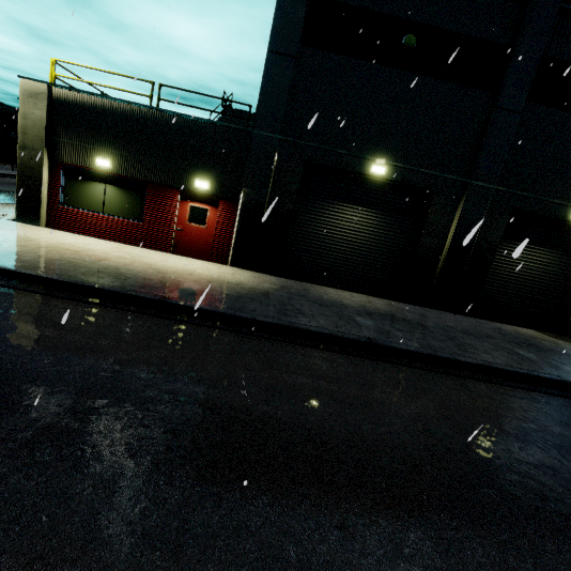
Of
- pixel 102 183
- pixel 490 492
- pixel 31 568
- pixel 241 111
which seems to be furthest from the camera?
pixel 241 111

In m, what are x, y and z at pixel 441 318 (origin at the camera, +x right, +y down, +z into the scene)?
(5.59, 1.17, 12.53)

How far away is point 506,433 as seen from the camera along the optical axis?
20.1 ft

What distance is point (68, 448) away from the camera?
142 inches

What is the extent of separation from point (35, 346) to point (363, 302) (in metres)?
9.65

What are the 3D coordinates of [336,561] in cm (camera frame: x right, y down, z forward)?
(46, 252, 313)

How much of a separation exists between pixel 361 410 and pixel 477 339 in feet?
22.5

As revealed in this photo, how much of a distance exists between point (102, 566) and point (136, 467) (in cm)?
100

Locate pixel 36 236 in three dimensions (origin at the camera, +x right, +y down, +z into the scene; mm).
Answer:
(-8118, -1588, 10883)

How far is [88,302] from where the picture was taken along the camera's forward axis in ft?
24.1

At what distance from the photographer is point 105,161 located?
1198 cm

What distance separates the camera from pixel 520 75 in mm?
11882

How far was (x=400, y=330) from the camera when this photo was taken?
9.79m

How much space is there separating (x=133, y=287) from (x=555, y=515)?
8.59 meters

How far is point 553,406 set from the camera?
304 inches

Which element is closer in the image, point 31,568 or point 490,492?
point 31,568

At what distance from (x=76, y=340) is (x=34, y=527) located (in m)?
3.53

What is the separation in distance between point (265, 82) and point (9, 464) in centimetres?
1215

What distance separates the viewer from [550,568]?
3630 mm

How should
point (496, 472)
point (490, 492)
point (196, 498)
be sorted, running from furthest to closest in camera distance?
point (496, 472)
point (490, 492)
point (196, 498)

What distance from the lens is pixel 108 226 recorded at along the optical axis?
12.7 meters

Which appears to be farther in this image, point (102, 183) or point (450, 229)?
point (450, 229)

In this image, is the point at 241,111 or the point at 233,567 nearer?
the point at 233,567
